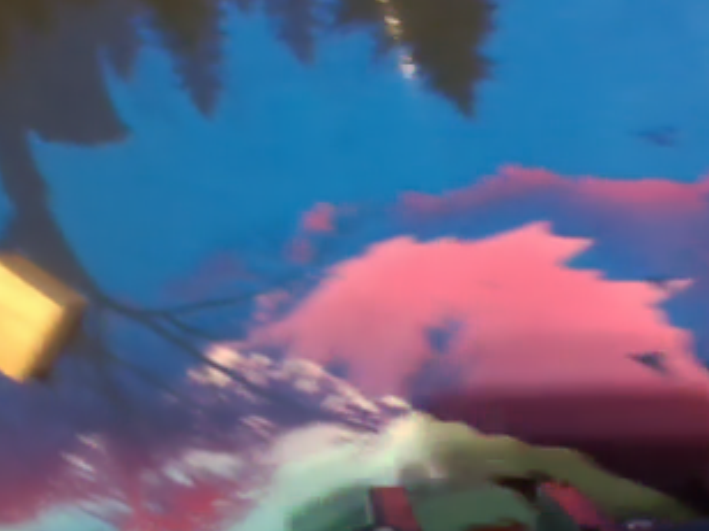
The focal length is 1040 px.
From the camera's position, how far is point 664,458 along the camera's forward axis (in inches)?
13.98

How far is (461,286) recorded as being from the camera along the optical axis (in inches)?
14.03

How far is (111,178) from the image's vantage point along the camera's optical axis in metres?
0.362

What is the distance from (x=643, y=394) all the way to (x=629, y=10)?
0.418 feet

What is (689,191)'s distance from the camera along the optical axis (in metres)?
0.351

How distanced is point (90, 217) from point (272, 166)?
6.7 centimetres

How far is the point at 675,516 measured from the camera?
35.6cm

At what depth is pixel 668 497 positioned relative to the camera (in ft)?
1.167

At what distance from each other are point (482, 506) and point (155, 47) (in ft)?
0.639

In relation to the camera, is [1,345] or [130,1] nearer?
[1,345]

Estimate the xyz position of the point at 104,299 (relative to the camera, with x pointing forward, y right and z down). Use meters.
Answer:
(0.364, -0.088, 0.012)

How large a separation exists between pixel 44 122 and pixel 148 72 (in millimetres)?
41

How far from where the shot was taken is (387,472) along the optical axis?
361 mm

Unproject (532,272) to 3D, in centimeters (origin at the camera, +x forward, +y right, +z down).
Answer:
(35.5, 6.0, 0.2)

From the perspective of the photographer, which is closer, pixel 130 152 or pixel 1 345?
pixel 1 345

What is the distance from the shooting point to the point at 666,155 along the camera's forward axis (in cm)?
35.0

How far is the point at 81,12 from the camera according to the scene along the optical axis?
359mm

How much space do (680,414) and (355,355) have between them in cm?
11.0

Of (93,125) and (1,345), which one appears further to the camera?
(93,125)

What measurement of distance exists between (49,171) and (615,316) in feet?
0.661

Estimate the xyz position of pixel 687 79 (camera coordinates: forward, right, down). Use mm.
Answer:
(349, 109, -61)
